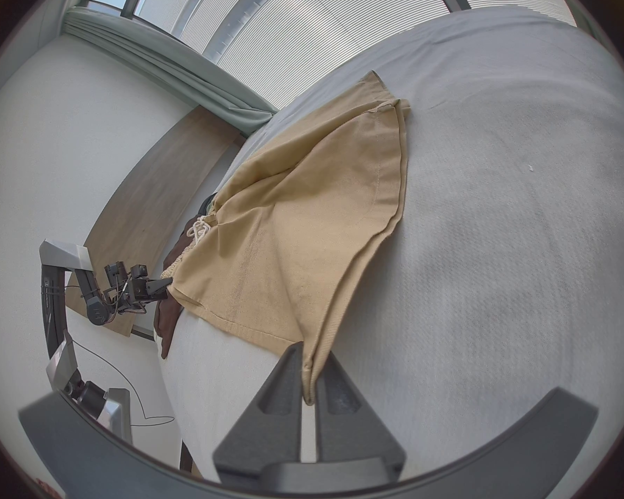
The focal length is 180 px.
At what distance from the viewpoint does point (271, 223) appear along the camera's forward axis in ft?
0.625

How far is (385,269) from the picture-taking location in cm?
10.5

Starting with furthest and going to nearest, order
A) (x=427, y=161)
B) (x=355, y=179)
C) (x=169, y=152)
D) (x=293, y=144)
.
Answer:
(x=169, y=152) > (x=293, y=144) > (x=355, y=179) > (x=427, y=161)

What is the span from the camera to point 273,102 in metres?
1.012

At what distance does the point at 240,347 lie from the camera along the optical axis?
6.56 inches

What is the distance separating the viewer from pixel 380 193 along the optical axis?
0.123m

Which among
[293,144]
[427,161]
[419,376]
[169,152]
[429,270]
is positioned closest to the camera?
[419,376]

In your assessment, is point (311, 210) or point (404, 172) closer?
point (404, 172)

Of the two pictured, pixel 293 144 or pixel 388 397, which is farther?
pixel 293 144

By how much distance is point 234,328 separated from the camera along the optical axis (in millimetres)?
167

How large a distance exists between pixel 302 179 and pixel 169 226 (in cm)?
97.9

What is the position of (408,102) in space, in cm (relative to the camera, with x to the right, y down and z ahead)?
(10.2, -15.3, 14.3)

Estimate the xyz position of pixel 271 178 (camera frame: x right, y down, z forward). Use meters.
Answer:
(-0.051, -0.090, 0.217)

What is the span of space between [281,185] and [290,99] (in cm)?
122.3

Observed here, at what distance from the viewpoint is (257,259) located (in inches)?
7.21

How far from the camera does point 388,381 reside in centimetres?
7.4

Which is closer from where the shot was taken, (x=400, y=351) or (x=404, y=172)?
(x=400, y=351)

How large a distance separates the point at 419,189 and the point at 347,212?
54mm

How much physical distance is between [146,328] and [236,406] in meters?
0.953

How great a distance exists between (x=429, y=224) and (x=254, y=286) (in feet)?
0.504

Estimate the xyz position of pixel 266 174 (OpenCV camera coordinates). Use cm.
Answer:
(-6.0, -9.8, 22.3)

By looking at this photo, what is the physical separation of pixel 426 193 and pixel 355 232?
5.6 centimetres

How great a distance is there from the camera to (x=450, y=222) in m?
0.088
